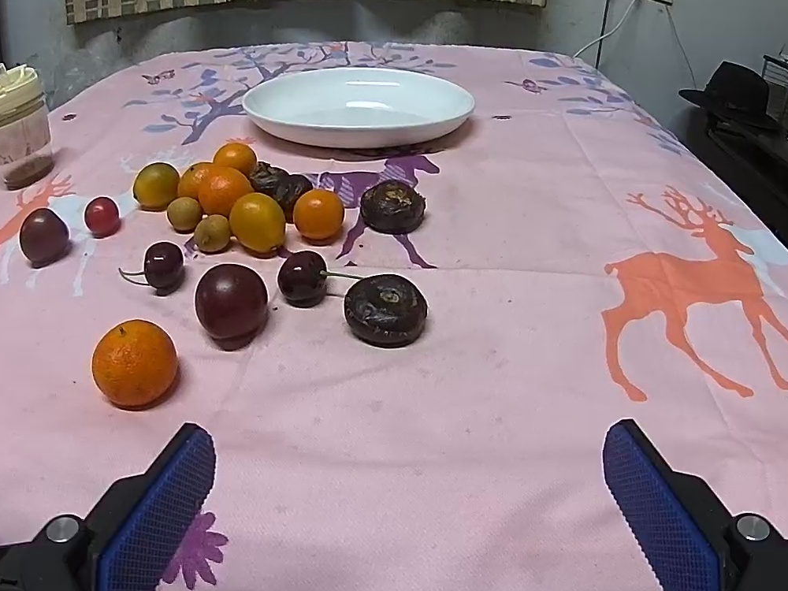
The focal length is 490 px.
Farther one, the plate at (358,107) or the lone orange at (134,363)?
I'd go with the plate.
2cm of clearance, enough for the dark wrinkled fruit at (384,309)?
no
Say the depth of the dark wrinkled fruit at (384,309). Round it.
About 25cm.
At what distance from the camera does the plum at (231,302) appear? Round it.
It's about 23cm away.
